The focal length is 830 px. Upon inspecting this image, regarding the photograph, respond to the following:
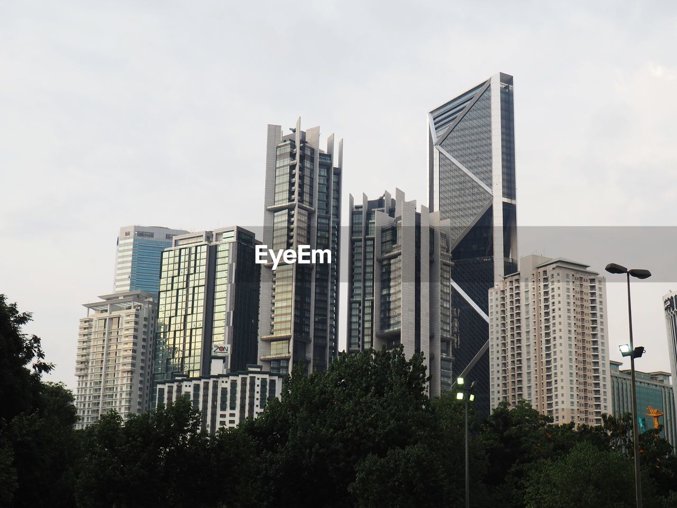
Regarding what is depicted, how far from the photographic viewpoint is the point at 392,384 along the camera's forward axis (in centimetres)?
4369

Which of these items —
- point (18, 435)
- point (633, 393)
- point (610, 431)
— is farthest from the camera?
point (610, 431)

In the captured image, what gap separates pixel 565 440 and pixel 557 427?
200 inches

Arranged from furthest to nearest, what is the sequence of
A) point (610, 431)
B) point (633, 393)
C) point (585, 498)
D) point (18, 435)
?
point (610, 431) > point (585, 498) > point (18, 435) > point (633, 393)

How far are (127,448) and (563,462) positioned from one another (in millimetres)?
24842

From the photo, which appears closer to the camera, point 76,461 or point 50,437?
point 50,437

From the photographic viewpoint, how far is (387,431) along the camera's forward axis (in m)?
39.8

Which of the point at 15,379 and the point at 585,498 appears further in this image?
the point at 585,498

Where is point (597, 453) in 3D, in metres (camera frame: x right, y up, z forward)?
(14.15, -10.91, 45.31)

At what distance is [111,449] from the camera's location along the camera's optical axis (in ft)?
114

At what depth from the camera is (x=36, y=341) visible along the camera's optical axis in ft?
128

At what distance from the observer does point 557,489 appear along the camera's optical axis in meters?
44.4

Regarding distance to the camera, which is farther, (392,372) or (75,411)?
(75,411)

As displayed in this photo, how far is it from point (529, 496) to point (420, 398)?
30.7ft

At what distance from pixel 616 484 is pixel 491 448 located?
1612 cm

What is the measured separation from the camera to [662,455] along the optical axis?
55125mm

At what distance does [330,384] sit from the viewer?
4425cm

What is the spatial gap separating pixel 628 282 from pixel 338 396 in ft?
65.5

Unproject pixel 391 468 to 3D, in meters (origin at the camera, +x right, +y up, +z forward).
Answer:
(2.41, -9.71, 37.62)

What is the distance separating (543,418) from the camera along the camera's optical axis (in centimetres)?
6331

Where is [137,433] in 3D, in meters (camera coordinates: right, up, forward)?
(-8.42, -7.49, 34.69)

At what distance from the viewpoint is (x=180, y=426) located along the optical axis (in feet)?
117

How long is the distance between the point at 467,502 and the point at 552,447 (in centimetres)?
1883
